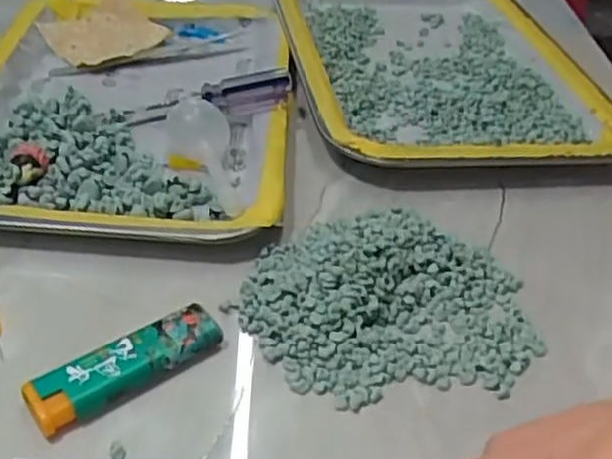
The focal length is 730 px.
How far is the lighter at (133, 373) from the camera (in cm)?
29.8
